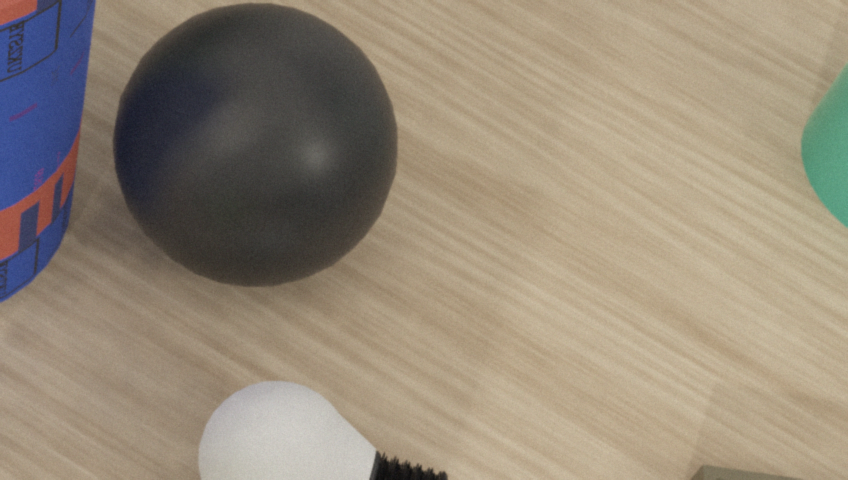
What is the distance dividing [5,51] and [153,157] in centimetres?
6.2

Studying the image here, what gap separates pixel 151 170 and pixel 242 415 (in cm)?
5.8

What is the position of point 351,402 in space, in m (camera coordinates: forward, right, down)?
(0.399, -0.017, 0.039)

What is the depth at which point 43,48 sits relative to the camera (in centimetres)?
31.9

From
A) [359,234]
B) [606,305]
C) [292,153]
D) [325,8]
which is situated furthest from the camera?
[325,8]

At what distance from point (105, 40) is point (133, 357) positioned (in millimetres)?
97

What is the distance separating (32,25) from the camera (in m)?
0.310

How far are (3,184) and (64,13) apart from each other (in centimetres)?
4.6

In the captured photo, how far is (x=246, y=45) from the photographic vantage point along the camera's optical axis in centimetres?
36.7

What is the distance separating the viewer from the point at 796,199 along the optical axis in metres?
0.470

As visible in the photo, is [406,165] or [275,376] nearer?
[275,376]

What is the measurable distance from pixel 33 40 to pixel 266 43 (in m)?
0.066

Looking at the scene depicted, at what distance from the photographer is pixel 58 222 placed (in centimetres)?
38.5

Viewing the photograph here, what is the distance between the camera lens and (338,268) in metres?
0.420

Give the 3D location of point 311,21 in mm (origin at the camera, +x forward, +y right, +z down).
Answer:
(380, -26, -50)

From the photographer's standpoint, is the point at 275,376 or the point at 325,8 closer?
the point at 275,376

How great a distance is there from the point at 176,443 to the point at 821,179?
0.657ft

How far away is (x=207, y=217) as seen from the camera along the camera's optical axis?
1.200 feet

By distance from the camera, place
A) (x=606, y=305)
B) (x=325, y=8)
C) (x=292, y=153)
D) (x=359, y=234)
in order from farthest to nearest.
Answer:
(x=325, y=8) > (x=606, y=305) > (x=359, y=234) > (x=292, y=153)

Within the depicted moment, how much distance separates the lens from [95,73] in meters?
0.436

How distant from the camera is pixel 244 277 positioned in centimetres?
38.1

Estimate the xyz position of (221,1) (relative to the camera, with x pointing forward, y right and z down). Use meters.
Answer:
(0.460, -0.056, -0.066)
